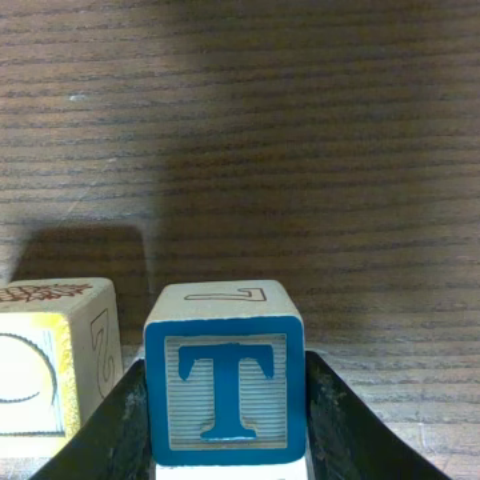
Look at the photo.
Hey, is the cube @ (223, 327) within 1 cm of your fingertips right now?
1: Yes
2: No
2
